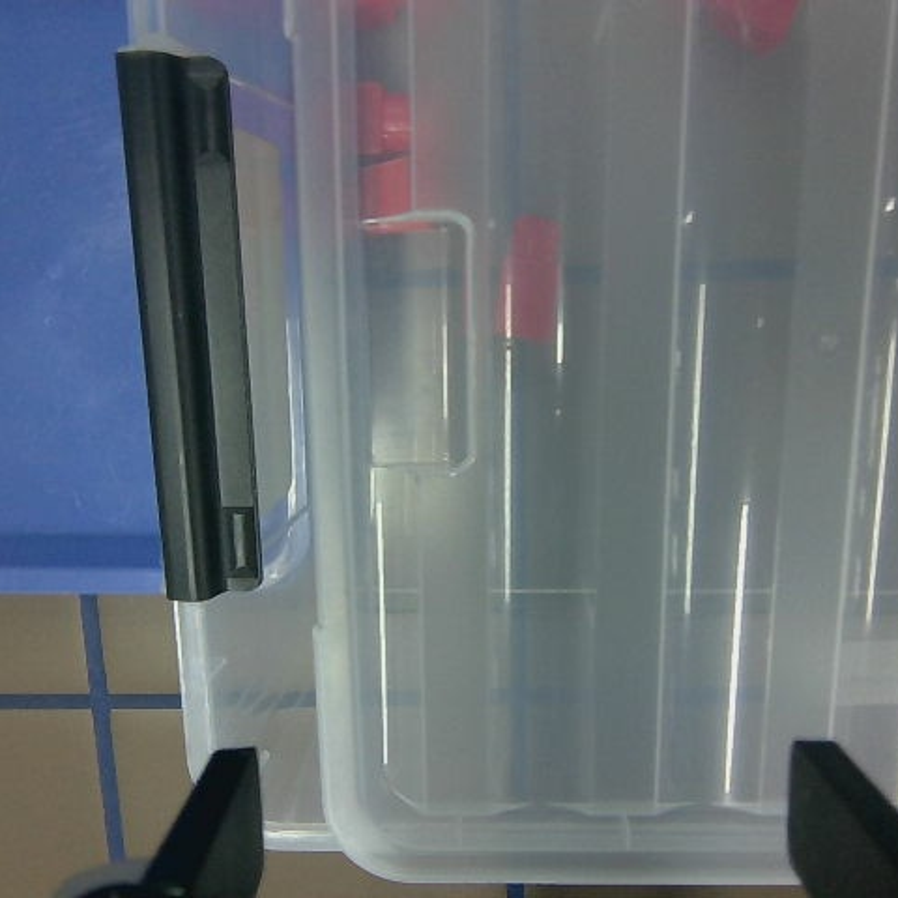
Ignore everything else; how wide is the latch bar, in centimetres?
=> 3.3 centimeters
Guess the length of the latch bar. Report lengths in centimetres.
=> Roughly 17.6 centimeters at its longest.
